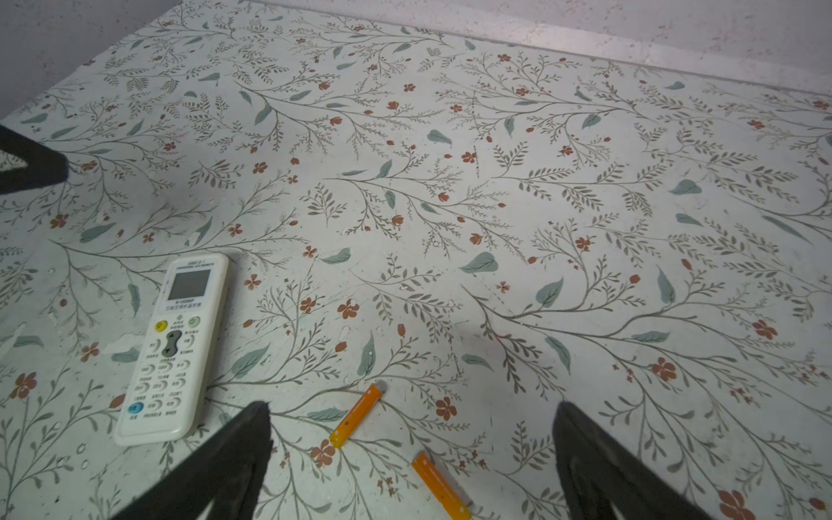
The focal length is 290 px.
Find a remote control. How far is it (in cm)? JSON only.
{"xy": [166, 391], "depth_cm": 20.2}
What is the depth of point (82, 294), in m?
0.264
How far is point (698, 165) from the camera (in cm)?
30.6
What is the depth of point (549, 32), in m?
0.441
